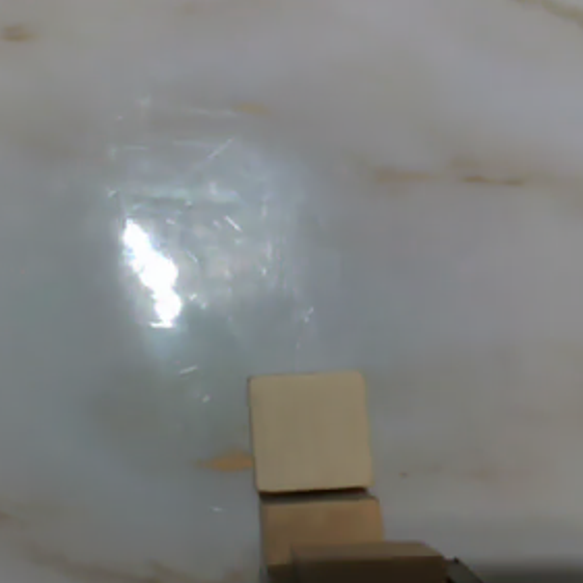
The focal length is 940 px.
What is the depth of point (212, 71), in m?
0.270
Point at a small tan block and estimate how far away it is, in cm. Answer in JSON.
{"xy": [306, 405], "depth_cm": 23.6}
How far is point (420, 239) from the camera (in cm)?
26.5
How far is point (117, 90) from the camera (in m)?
0.271
